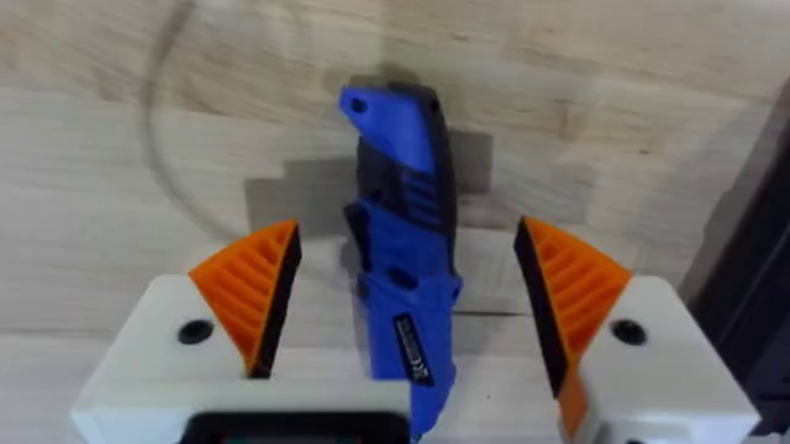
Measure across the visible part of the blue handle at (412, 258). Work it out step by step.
Real size ≈ 4.5 cm
Edge pixels: (362, 262), (452, 256)
Size in the image = √((452 - 362)² + (262 - 256)²) = 90 px
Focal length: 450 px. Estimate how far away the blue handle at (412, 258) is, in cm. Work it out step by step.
Distance from the camera = focal length · real size / size in the image = 450 · 4.5 / 90 = 22.5 cm
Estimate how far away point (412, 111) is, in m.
0.19
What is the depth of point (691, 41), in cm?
23.7
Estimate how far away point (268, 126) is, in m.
0.22
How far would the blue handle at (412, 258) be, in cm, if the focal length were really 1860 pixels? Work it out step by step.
Distance from the camera = focal length · real size / size in the image = 1860 · 4.5 / 90 = 93.0 cm
